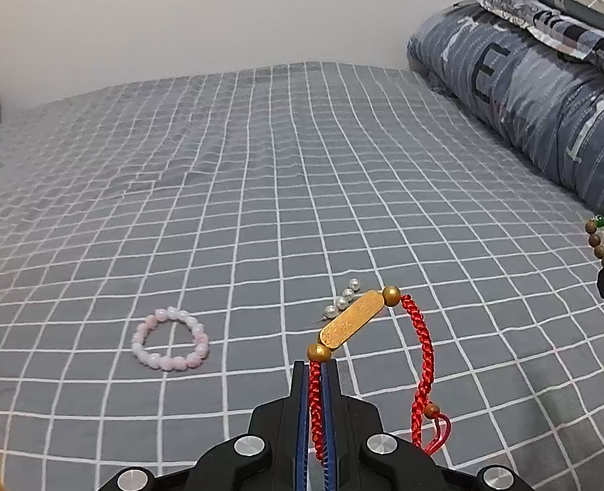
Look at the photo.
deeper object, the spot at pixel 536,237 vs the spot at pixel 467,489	spot at pixel 536,237
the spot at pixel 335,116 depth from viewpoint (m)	0.82
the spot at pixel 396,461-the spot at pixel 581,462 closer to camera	spot at pixel 396,461
